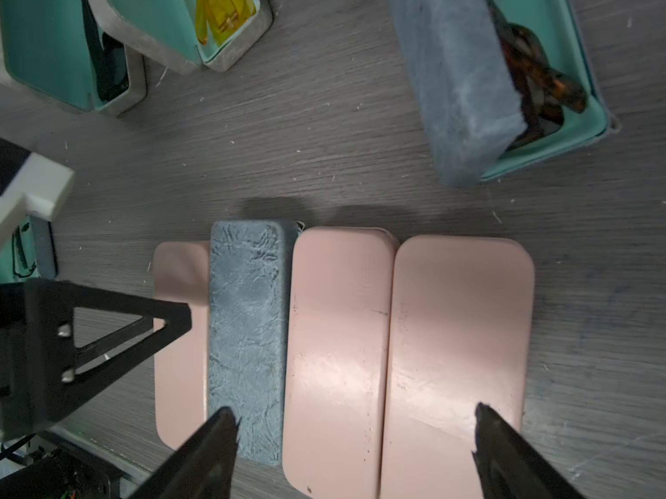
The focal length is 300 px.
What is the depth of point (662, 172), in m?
0.137
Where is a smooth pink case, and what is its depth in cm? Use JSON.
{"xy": [462, 280], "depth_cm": 14.7}
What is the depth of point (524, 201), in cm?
16.1
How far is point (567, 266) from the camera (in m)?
0.154
